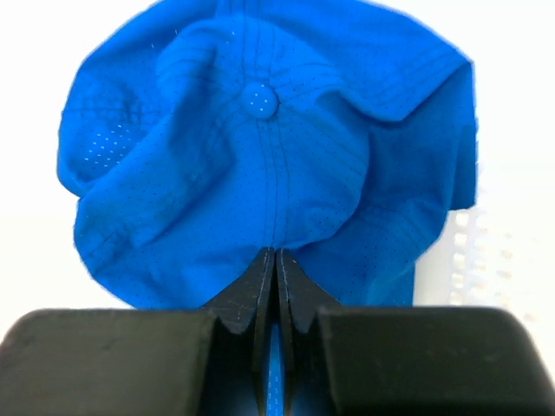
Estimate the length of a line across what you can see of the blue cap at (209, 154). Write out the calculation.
Actual size ≈ 18.7 cm
Opposite edges: (59, 154), (475, 154)
Size in the image = 475 - 59 = 416 px
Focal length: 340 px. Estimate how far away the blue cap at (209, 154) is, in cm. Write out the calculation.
Depth = focal length · actual size / size in the image = 340 · 18.7 / 416 = 15.3 cm
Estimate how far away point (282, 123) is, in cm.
13.8
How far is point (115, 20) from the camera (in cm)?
20.3
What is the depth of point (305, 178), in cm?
14.5
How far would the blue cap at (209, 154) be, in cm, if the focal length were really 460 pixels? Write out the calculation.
Depth = focal length · actual size / size in the image = 460 · 18.7 / 416 = 20.7 cm
